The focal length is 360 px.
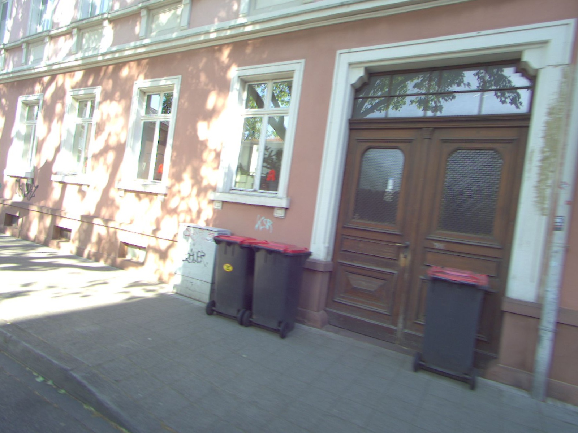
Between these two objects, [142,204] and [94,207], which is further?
[94,207]

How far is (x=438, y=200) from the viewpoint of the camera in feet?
14.5

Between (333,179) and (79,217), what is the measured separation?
5845mm

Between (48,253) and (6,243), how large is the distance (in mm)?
1415

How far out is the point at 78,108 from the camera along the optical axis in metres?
8.49

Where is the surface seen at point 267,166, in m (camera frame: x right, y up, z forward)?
(-0.37, 0.80, 5.97)

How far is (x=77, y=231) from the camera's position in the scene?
764 centimetres

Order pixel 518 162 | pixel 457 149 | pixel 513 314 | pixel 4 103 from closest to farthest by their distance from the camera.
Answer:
1. pixel 513 314
2. pixel 518 162
3. pixel 457 149
4. pixel 4 103

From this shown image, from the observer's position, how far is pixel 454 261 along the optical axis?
14.0ft

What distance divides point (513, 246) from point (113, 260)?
6.61m

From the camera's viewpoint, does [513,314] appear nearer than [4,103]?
Yes

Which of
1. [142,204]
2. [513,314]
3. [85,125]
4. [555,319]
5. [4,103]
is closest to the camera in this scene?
[555,319]

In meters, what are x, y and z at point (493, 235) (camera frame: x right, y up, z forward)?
(2.33, -0.21, 4.15)

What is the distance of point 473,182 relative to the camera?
4270mm

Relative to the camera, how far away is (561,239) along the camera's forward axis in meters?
3.54

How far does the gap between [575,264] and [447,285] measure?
1.29 meters

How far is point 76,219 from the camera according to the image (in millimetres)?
7639

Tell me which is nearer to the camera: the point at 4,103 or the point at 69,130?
the point at 69,130

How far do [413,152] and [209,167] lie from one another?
322cm

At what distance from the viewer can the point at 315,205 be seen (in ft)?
16.4

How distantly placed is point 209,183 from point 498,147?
13.6 feet

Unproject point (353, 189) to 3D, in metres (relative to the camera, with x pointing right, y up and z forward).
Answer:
(0.88, 0.35, 4.95)

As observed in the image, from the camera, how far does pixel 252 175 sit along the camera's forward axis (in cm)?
591
